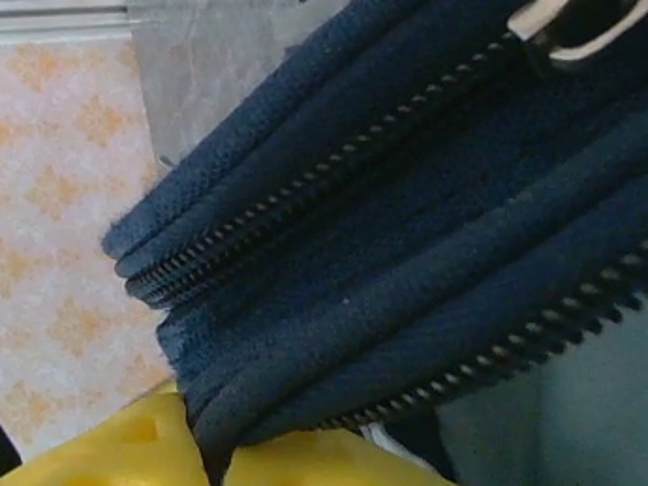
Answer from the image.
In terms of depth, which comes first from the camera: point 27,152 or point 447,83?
Point 447,83.
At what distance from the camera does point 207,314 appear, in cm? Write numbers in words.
Nine centimetres.
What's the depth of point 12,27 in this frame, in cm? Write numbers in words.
Seventy-two centimetres.
